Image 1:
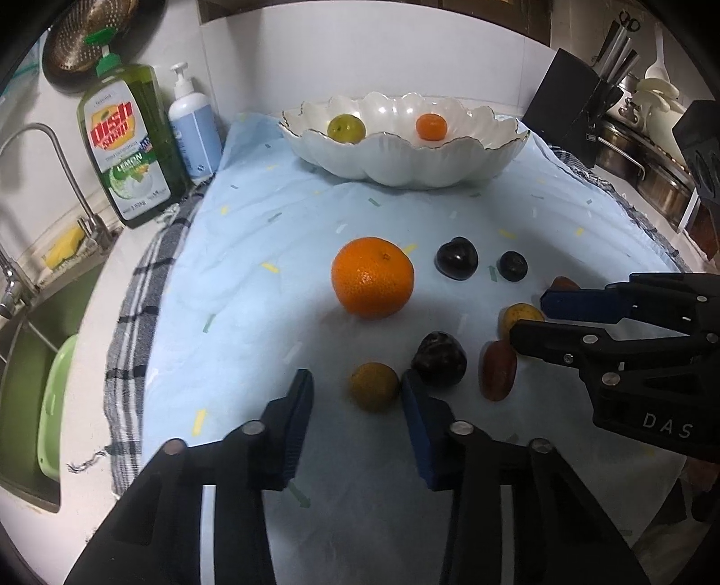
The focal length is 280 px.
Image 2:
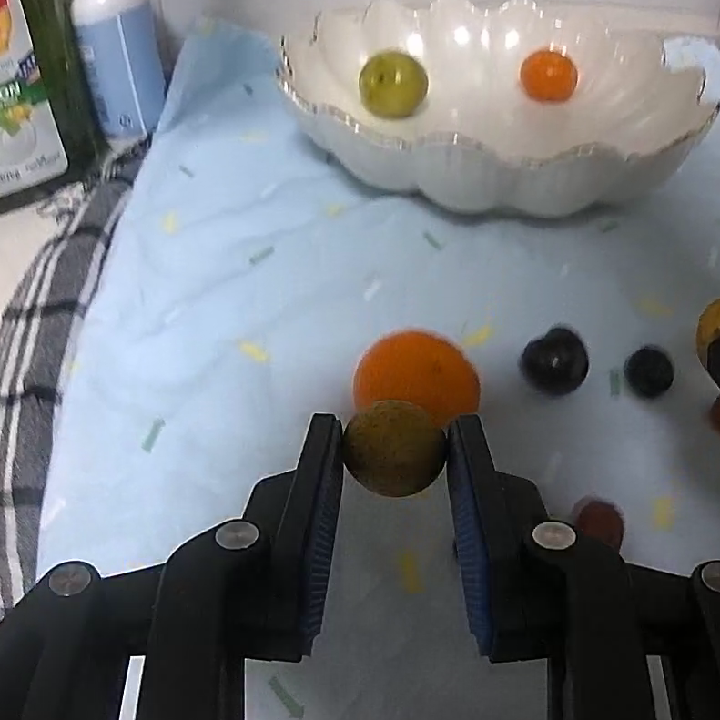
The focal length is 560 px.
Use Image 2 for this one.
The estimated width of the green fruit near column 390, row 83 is 4.8 cm.
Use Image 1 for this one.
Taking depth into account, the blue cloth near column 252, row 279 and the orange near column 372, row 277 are 9.1 cm apart.
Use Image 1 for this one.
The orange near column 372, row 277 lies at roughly 13.5 cm from the camera.
